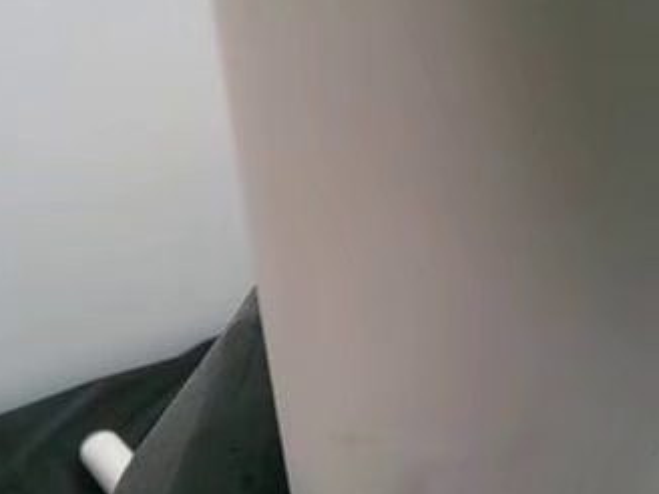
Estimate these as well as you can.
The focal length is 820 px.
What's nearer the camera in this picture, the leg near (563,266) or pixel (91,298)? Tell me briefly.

Should be the leg near (563,266).

